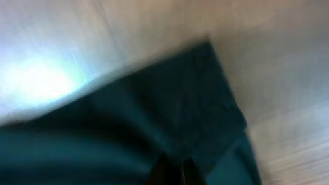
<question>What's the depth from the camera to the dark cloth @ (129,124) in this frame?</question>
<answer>203 mm</answer>
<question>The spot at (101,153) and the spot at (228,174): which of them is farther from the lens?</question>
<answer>the spot at (101,153)</answer>
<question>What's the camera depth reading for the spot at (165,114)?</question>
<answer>188 mm</answer>
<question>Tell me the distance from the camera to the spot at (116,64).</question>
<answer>201 mm</answer>
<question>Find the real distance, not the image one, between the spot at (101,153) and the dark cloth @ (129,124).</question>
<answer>48 mm</answer>
